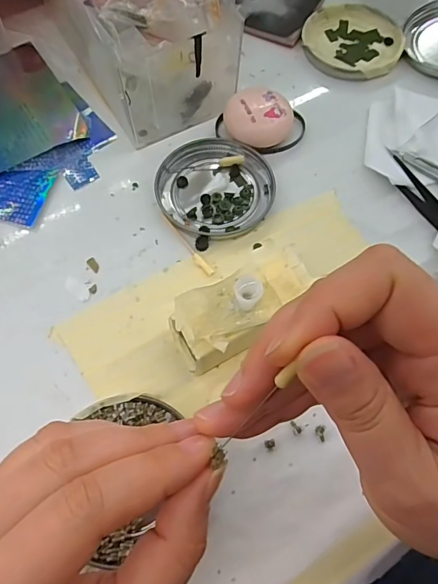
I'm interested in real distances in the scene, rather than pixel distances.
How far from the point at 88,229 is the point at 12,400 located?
11.6 cm

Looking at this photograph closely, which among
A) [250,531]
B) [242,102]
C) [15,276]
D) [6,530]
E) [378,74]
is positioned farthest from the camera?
[378,74]

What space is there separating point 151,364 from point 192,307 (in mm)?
50

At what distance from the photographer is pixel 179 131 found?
13.10 inches

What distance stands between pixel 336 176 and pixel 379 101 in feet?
0.25

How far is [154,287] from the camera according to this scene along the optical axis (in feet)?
0.92

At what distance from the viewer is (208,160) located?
1.046 ft

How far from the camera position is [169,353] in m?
0.26

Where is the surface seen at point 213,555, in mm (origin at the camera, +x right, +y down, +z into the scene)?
(-3, 129, 219)

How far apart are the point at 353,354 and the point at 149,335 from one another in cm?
16.4

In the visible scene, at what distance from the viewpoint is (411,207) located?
0.993 ft

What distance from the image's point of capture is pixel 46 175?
0.31 m

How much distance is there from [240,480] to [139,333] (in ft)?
0.33

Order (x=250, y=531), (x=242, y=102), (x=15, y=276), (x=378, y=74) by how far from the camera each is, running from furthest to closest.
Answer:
1. (x=378, y=74)
2. (x=242, y=102)
3. (x=15, y=276)
4. (x=250, y=531)

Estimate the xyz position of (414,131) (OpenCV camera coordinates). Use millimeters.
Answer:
(142, -116, 323)

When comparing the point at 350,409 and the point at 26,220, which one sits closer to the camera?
the point at 350,409

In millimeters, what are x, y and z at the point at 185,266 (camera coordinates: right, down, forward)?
(-21, -16, 285)

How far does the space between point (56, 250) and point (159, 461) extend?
7.56 inches

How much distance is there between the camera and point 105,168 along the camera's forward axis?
0.32 meters

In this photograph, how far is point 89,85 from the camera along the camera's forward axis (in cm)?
35.1

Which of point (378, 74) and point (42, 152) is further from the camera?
point (378, 74)

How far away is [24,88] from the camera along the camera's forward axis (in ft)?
1.13

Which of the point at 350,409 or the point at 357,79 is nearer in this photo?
the point at 350,409
